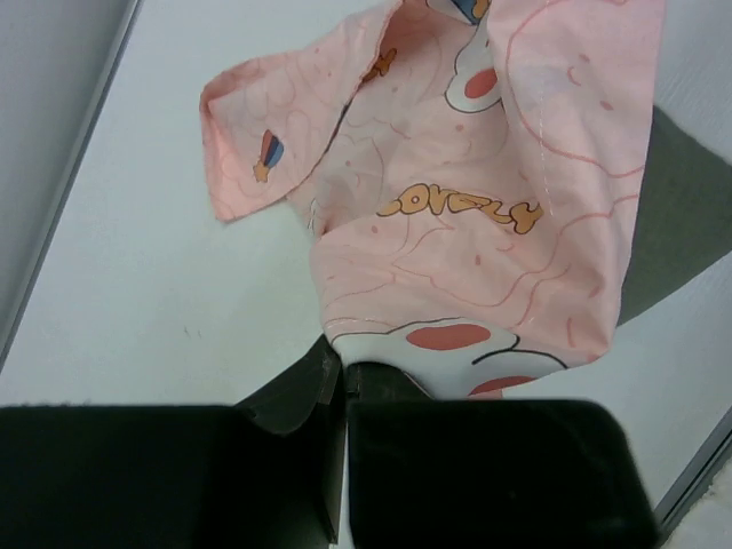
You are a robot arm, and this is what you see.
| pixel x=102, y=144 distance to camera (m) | 0.536 |
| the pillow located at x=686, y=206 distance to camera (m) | 0.349 |
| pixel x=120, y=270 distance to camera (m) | 0.534 |
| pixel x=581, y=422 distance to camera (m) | 0.030 |
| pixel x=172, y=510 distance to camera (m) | 0.028 |
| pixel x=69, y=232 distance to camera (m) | 0.560 |
